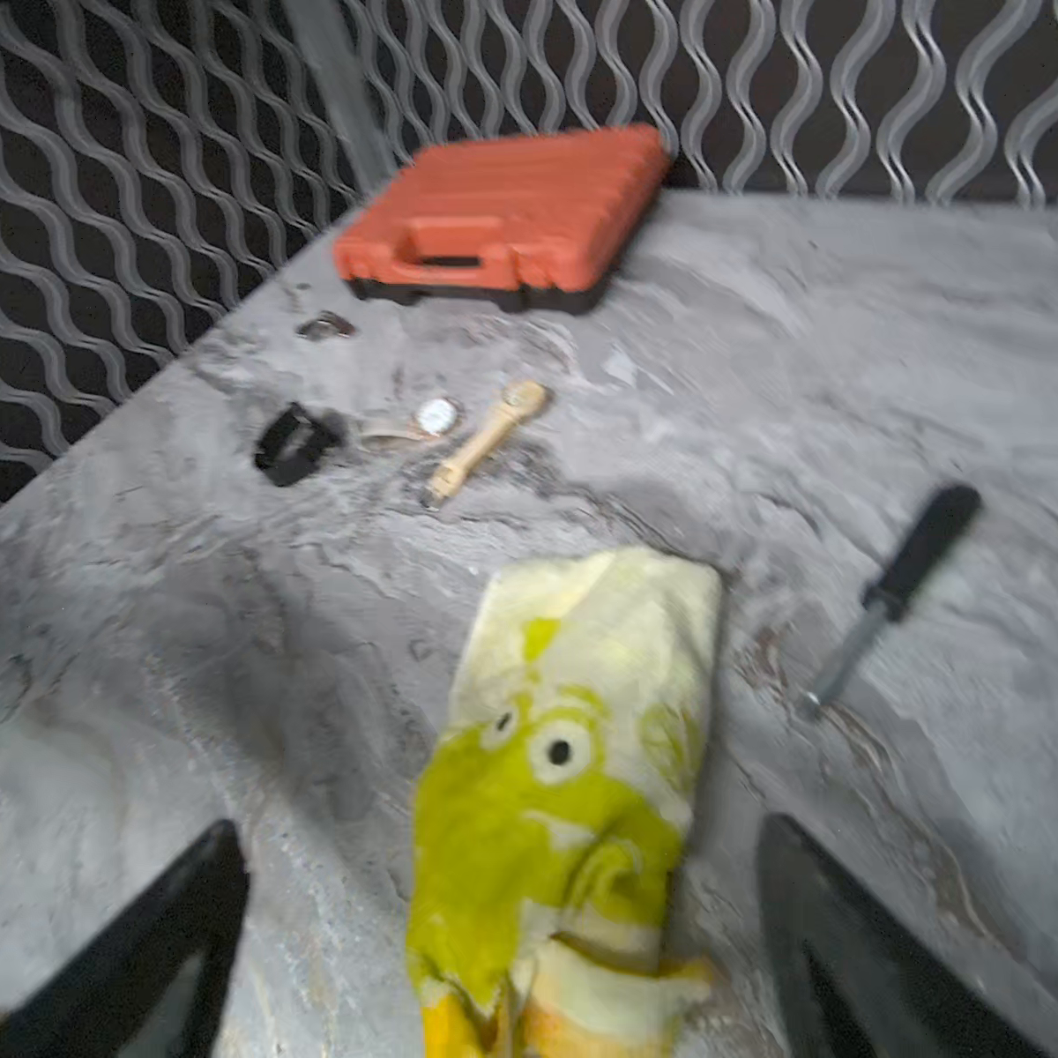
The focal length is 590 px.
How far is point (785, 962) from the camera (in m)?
0.088
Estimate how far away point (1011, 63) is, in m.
0.387
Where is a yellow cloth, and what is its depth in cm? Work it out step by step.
Pixel: (553, 795)
Opposite edges: (415, 798), (690, 807)
Size in pixels = √((690 − 415)² + (807 − 798)²) = 275 px
Real size ≈ 10.9 cm
Depth = focal length × real size / size in pixels = 590 × 10.9 / 275 = 23.4 cm
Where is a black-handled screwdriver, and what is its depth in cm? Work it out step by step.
Pixel: (952, 504)
Opposite edges: (810, 706), (968, 486)
Size in pixels = √((968 − 810)² + (706 − 486)²) = 271 px
Real size ≈ 13.3 cm
Depth = focal length × real size / size in pixels = 590 × 13.3 / 271 = 29.0 cm
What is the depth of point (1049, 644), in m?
0.255
